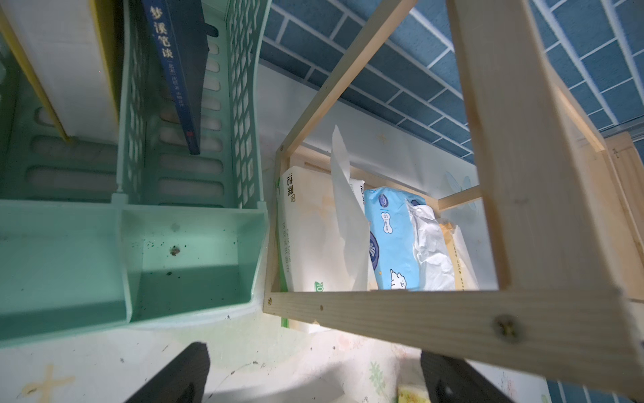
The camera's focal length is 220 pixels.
**Project the fingertip-to-blue pack seen at <394, 262> vector onto the approach axis: how long is it in cm?**
12.6 cm

**Based on this wrist cam shot, is the blue pack seen at <394, 262> left of where the TCP is now?**
nope

